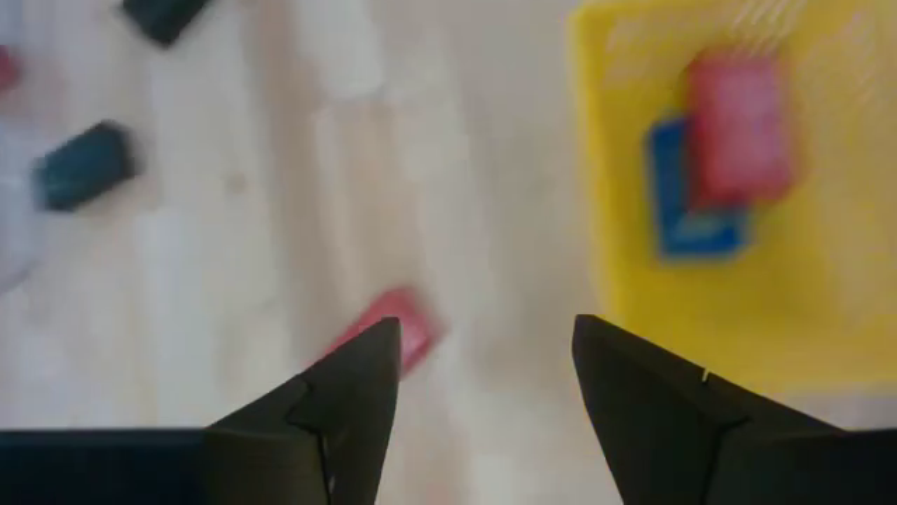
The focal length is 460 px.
Q1. How do I reposition the tool tip sideways and up or down so it's aimed at the red block at (x=739, y=138)? I need it in cm. No need to be exact. Return JSON. Positive means right and down.
A1. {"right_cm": 10, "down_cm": -4}

Q2. I need the approach-axis distance from the fingertips to the red block at (x=739, y=138). I need it in cm. No need to be exact. Return JSON.
A2. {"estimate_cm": 9}

